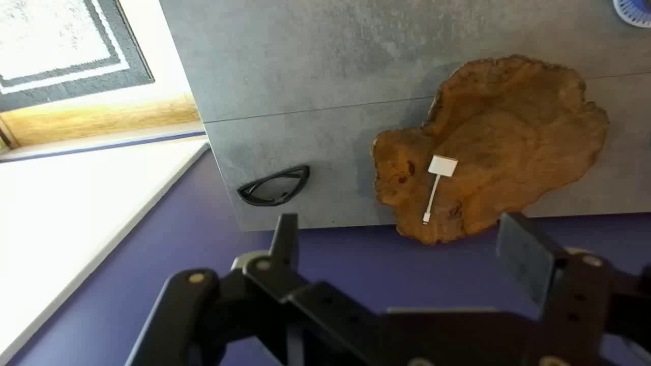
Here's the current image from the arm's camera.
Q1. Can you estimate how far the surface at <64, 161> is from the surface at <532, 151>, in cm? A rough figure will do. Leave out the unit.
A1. 140

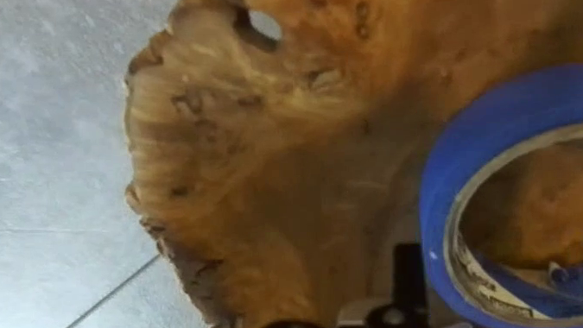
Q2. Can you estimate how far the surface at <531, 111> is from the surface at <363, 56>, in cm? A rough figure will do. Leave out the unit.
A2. 5

